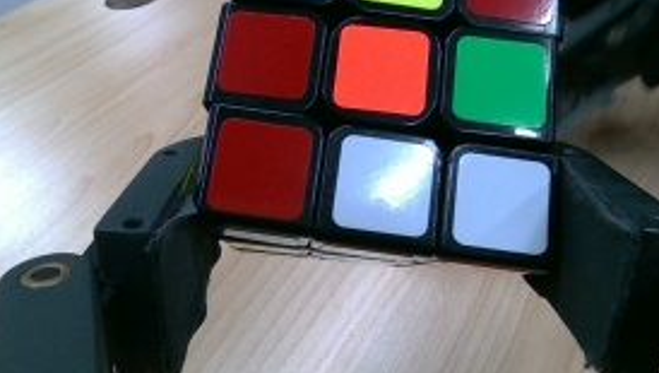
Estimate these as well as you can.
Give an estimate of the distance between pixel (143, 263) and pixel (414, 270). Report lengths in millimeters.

156 millimeters

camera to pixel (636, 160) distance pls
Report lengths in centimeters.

25.4 centimeters

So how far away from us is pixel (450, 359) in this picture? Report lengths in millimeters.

186 millimeters

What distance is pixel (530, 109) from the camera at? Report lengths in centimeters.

8.9 centimeters

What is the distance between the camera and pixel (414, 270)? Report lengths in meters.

0.214 meters

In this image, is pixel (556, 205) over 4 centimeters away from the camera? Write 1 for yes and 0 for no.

1

